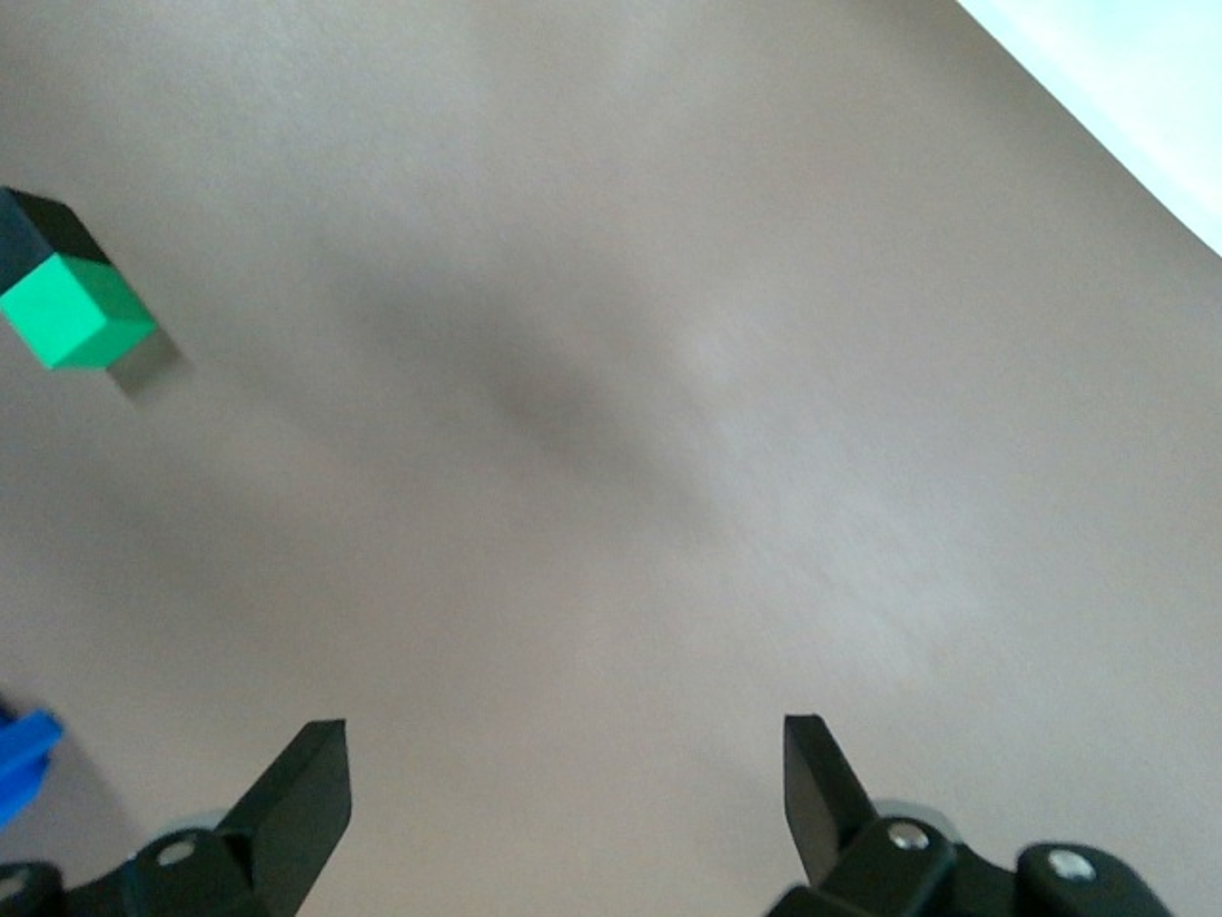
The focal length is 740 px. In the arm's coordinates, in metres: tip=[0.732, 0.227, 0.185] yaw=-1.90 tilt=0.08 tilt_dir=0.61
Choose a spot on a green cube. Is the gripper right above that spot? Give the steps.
Green cube: at (73, 312)
Spot straight below the gripper: (613, 560)
Error right in the picture ≈ -0.226 m
Error up in the picture ≈ 0.115 m
Picture right, in the arm's axes = (cos(yaw), sin(yaw)) = (cos(-1.90), sin(-1.90)) = (-0.323, -0.946)
Picture up, in the arm's axes = (-sin(yaw), cos(yaw)) = (0.946, -0.323)
Move = error right × picture right + error up × picture up = -0.226 × (-0.323, -0.946) + 0.115 × (0.946, -0.323) = (0.182, 0.177) m
New position = tip + move = (0.732, 0.227) + (0.182, 0.177) = (0.914, 0.404) m
Length of the move = √(0.182² + 0.177²) = 0.254 m
Lined up (within 0.02 m)? 0.254 ≥ 0.02, so no
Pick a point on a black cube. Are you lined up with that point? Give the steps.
Black cube: at (37, 234)
Spot straight below the gripper: (613, 560)
Error right in the picture ≈ -0.240 m
Error up in the picture ≈ 0.147 m
Picture right, in the arm's axes = (cos(yaw), sin(yaw)) = (cos(-1.90), sin(-1.90)) = (-0.323, -0.946)
Picture up, in the arm's axes = (-sin(yaw), cos(yaw)) = (0.946, -0.323)
Move = error right × picture right + error up × picture up = -0.240 × (-0.323, -0.946) + 0.147 × (0.946, -0.323) = (0.217, 0.180) m
New position = tip + move = (0.732, 0.227) + (0.217, 0.180) = (0.949, 0.407) m
Length of the move = √(0.217² + 0.180²) = 0.282 m
Lined up (within 0.02 m)? 0.282 ≥ 0.02, so no
